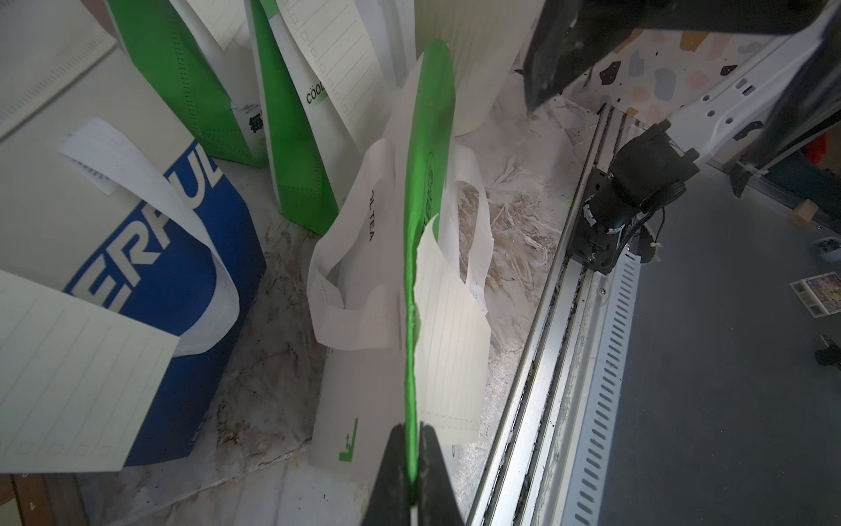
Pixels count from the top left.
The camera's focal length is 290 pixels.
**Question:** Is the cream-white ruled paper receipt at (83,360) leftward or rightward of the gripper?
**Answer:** Left

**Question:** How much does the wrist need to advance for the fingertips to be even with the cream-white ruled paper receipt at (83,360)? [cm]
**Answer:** ~5.0cm

